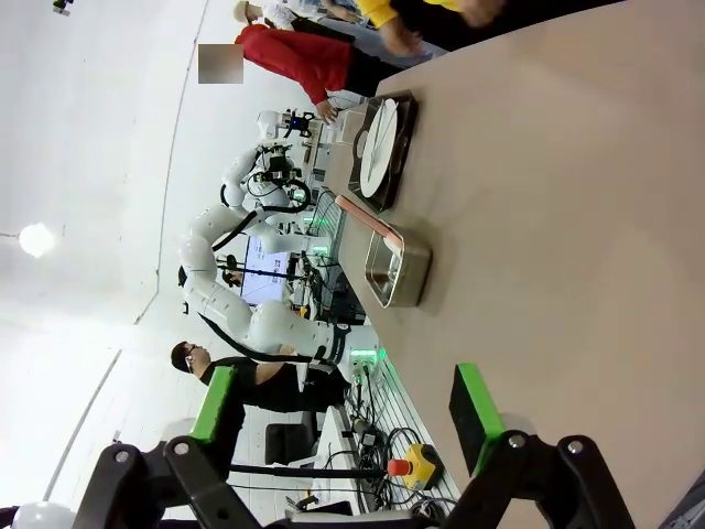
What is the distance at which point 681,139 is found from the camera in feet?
0.756

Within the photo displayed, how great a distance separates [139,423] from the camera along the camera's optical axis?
8.961 ft

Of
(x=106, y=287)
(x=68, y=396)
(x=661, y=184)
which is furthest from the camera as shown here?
(x=106, y=287)

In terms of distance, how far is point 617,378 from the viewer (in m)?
0.275

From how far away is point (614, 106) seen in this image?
304mm

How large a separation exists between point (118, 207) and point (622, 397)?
404.3 cm

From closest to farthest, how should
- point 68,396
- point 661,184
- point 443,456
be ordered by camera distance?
point 661,184 → point 443,456 → point 68,396

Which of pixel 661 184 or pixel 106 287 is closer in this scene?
pixel 661 184

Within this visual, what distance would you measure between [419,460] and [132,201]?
360.8 centimetres

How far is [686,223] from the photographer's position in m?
0.227

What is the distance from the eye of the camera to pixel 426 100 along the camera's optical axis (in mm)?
765

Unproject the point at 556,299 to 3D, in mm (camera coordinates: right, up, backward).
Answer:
(204, -27, -367)

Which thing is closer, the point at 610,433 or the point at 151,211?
the point at 610,433

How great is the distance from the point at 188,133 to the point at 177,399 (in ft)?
8.003

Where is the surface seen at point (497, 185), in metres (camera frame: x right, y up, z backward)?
(0.189, 0.115, -0.497)

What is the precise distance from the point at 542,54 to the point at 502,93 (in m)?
0.092

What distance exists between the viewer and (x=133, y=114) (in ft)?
10.279

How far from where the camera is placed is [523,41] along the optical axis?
0.452m

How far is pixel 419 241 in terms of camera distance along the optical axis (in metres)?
0.677

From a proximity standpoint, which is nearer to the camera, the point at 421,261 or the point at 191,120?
the point at 421,261

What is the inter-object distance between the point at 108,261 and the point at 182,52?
215.9 centimetres

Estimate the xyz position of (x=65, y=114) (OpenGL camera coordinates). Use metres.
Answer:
(-2.793, 1.537, -2.934)

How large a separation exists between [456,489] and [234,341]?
76.6 cm
